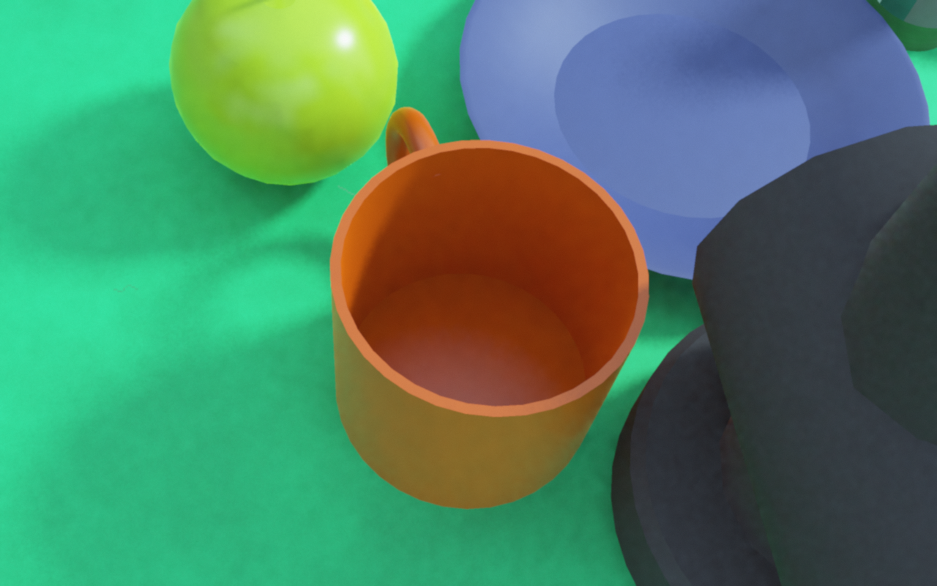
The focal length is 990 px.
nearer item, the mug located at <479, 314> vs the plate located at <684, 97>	the mug
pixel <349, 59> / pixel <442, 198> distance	5.9cm
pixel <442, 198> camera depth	32.5cm
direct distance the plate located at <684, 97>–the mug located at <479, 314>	14.2cm
